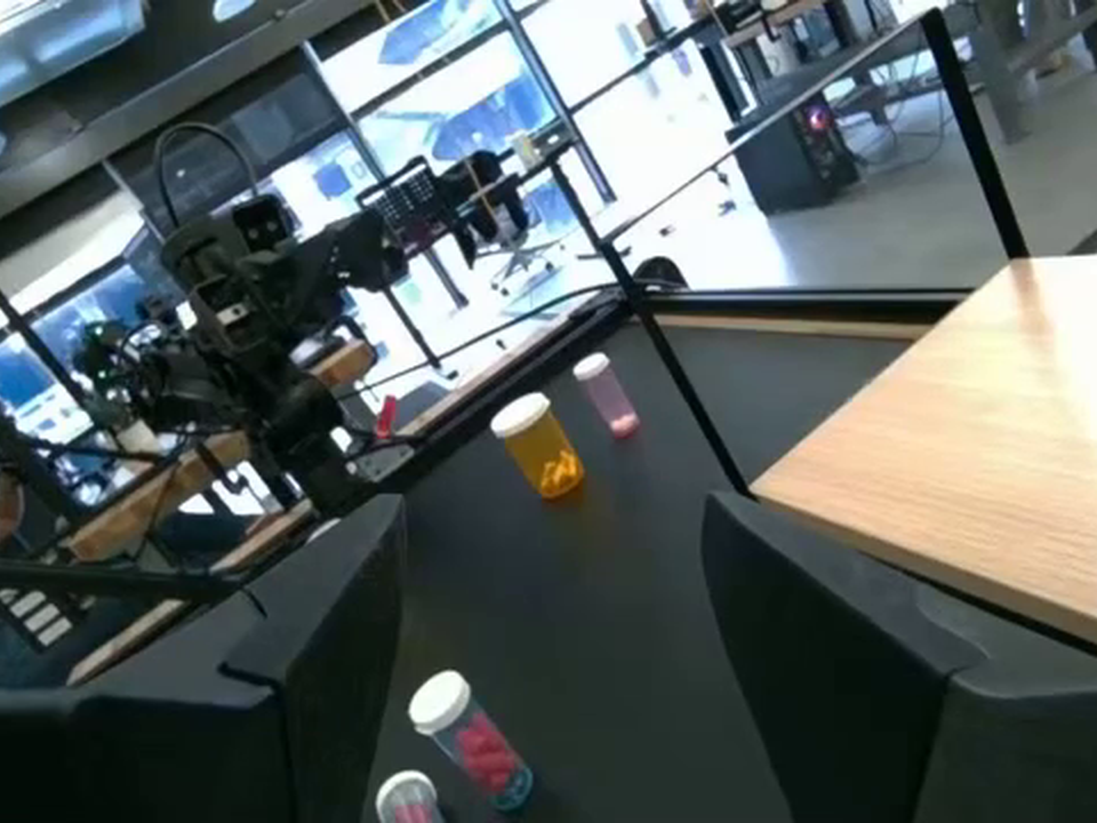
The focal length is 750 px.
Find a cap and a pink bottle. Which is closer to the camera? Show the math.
Cap: pixel (442, 698), depth ≈ 30.8 cm
Pink bottle: pixel (593, 369), depth ≈ 57.2 cm
Compare the depths: 30.8 < 57.2
Answer: cap
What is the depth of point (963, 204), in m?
2.52
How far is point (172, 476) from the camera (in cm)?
201.3
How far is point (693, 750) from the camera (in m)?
0.29
